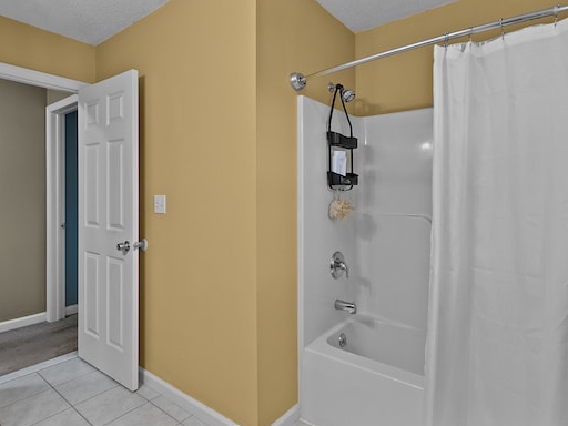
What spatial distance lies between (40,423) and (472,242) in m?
2.40

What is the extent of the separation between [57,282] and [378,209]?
123 inches

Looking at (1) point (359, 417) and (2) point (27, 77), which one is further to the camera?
(2) point (27, 77)

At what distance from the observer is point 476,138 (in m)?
1.47

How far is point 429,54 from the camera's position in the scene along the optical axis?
223 cm

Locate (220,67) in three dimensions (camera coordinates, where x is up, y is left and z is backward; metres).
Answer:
(0.77, 0.34, -1.83)

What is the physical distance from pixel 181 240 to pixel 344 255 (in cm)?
108

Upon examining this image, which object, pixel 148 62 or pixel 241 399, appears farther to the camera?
pixel 148 62

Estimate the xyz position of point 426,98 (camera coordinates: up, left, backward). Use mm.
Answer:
(741, -917, -2269)

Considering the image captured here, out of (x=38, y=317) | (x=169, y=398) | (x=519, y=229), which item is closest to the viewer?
(x=519, y=229)

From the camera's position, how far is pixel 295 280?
1.98 metres

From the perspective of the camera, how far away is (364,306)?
253 centimetres

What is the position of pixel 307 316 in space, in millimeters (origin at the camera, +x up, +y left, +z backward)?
(-597, -135, -2018)

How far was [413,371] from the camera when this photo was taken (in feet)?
7.34

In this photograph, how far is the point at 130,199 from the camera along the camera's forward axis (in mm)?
2173

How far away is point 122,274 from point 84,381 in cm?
78

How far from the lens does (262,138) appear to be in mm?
1719

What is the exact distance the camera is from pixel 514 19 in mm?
1311

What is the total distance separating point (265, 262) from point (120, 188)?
117cm

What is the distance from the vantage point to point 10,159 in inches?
124

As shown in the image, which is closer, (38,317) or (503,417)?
(503,417)

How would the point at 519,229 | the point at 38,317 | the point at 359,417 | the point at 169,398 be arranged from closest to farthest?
the point at 519,229 < the point at 359,417 < the point at 169,398 < the point at 38,317

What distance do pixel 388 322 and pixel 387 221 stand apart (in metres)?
0.69
